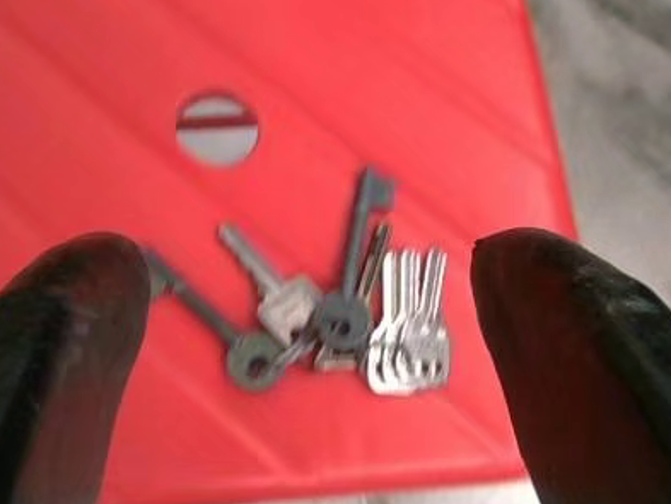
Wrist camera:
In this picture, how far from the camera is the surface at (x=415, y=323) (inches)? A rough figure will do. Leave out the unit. 9
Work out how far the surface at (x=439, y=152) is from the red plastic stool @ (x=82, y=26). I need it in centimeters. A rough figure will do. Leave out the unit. 15
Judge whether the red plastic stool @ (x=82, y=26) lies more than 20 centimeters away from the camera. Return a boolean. True
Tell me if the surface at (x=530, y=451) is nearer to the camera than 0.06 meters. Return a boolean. False
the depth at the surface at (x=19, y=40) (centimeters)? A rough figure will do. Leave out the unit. 26
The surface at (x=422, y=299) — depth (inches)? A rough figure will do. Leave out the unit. 10
